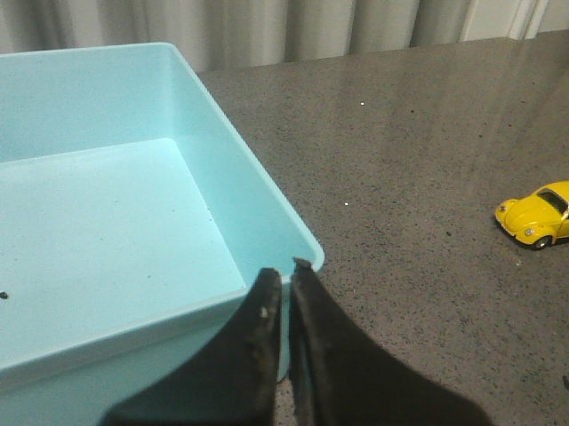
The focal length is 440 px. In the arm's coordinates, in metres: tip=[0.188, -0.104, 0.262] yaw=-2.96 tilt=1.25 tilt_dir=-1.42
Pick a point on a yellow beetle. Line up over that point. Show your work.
Yellow beetle: at (534, 219)
Going straight down, the gripper lands: below the picture
Offset right in the picture: about 0.227 m
Offset up in the picture: about 0.206 m
Picture right, in the arm's axes = (cos(yaw), sin(yaw)) = (cos(-2.96), sin(-2.96)) = (-0.984, -0.181)
Picture up, in the arm's axes = (-sin(yaw), cos(yaw)) = (0.181, -0.984)
Move = offset right * picture right + offset up * picture up = 0.227 * (-0.984, -0.181) + 0.206 * (0.181, -0.984) = (-0.186, -0.244) m
New position = tip + move = (0.188, -0.104) + (-0.186, -0.244) = (0.002, -0.348) m
Distance to move = sqrt((-0.186)^2 + (-0.244)^2) = 0.307 m
Already lined up (within 0.02 m)? 0.307 >= 0.02, so no
